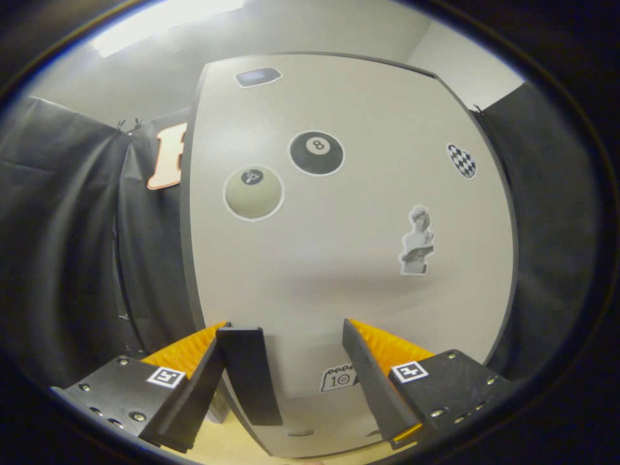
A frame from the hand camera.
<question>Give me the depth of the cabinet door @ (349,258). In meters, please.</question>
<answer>0.153 meters</answer>
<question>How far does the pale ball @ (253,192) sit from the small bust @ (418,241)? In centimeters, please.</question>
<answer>14.0 centimeters</answer>
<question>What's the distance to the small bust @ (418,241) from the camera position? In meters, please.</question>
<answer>0.163 meters</answer>
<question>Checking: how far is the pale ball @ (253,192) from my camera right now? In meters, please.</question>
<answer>0.148 meters</answer>
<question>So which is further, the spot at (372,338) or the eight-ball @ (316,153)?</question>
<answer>The eight-ball @ (316,153)</answer>
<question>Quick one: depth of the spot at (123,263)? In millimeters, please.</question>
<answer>518 millimeters</answer>
